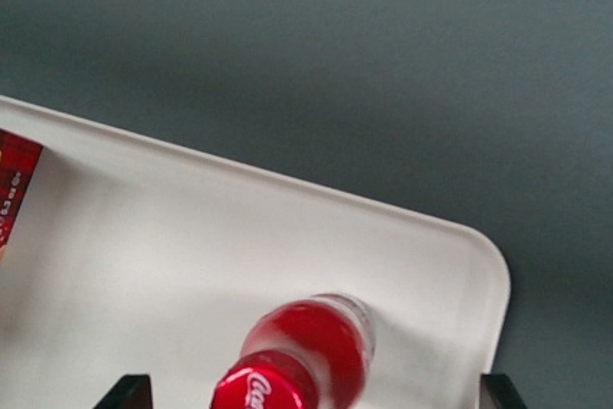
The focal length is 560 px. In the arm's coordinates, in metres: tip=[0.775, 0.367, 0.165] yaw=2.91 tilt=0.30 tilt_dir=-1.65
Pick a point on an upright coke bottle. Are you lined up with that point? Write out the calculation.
Upright coke bottle: pixel (295, 378)
Where the gripper would land: (321, 368)
Offset right in the image ≈ -0.005 m
Offset up in the image ≈ 0.000 m
Image right, in the arm's axes = (cos(yaw), sin(yaw)) = (cos(2.91), sin(2.91)) = (-0.973, 0.230)
Image up, in the arm's axes = (-sin(yaw), cos(yaw)) = (-0.230, -0.973)
Move = offset right × image right + offset up × image up = -0.005 × (-0.973, 0.230) + 0.000 × (-0.230, -0.973) = (0.005, -0.001) m
New position = tip + move = (0.775, 0.367) + (0.005, -0.001) = (0.780, 0.366) m
Distance to move = √(0.005² + (-0.001)²) = 0.005 m
Lined up (within 0.02 m)? 0.005 < 0.02, so yes
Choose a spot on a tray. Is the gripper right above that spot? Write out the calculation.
Tray: pixel (453, 265)
Where the gripper would land: (321, 368)
Offset right in the image ≈ 0.066 m
Offset up in the image ≈ 0.038 m
Image right, in the arm's axes = (cos(yaw), sin(yaw)) = (cos(2.91), sin(2.91)) = (-0.973, 0.230)
Image up, in the arm's axes = (-sin(yaw), cos(yaw)) = (-0.230, -0.973)
Move = offset right × image right + offset up × image up = 0.066 × (-0.973, 0.230) + 0.038 × (-0.230, -0.973) = (-0.073, -0.022) m
New position = tip + move = (0.775, 0.367) + (-0.073, -0.022) = (0.702, 0.345) m
Distance to move = √((-0.073)² + (-0.022)²) = 0.076 m
Lined up (within 0.02 m)? 0.076 ≥ 0.02, so no
